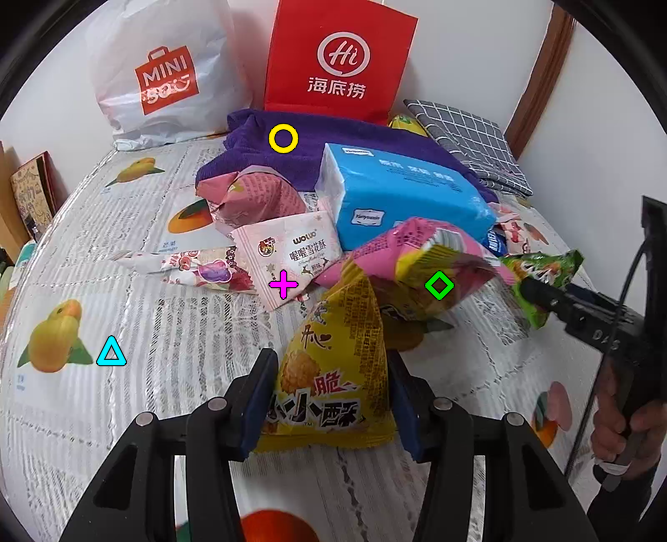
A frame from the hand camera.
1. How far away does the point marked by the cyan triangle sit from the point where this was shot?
Approx. 11.3 cm
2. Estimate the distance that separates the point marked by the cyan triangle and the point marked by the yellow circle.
Approx. 35.3 cm
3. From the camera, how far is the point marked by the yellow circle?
Approx. 33.5 cm
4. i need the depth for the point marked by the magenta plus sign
Approx. 14.5 cm
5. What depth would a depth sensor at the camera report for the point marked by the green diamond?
Approx. 12.9 cm
